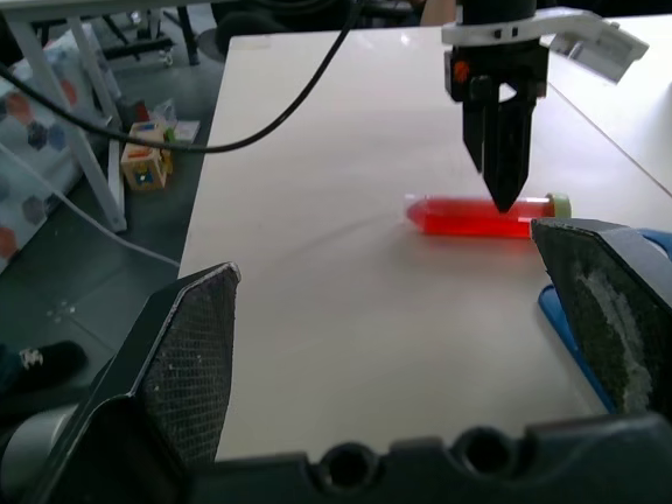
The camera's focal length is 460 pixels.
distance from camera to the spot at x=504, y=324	27.7 cm
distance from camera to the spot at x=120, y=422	6.2 cm
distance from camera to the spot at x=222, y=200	36.1 cm
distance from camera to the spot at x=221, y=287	9.3 cm
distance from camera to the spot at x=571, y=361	26.0 cm
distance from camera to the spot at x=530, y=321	28.0 cm
